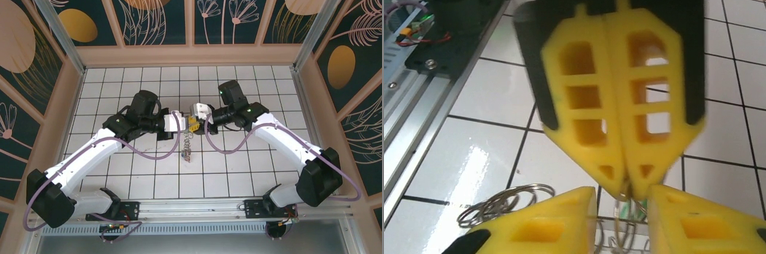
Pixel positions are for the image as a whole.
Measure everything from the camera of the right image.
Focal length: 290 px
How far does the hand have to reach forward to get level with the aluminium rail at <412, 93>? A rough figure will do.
The aluminium rail at <412, 93> is 0.26 metres ahead.
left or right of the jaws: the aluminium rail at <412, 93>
Easy: left.
